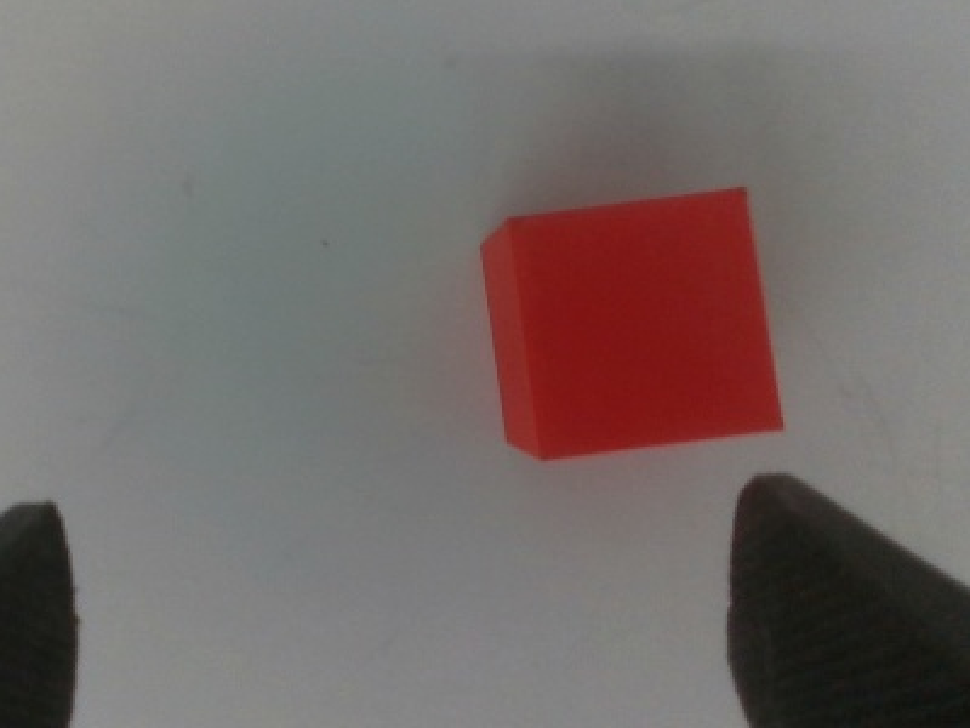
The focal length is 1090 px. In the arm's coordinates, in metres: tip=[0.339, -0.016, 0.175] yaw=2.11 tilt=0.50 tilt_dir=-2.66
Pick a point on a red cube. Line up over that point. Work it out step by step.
Red cube: pixel (624, 282)
Where the gripper would land: (390, 484)
Offset right in the image ≈ 0.048 m
Offset up in the image ≈ 0.041 m
Image right, in the arm's axes = (cos(yaw), sin(yaw)) = (cos(2.11), sin(2.11)) = (-0.513, 0.858)
Image up, in the arm's axes = (-sin(yaw), cos(yaw)) = (-0.858, -0.513)
Move = offset right · image right + offset up · image up = 0.048 · (-0.513, 0.858) + 0.041 · (-0.858, -0.513) = (-0.060, 0.020) m
New position = tip + move = (0.339, -0.016) + (-0.060, 0.020) = (0.279, 0.004) m
Distance to move = √((-0.060)² + 0.020²) = 0.063 m
Lined up before moving (within 0.02 m)? 0.063 ≥ 0.02, so no
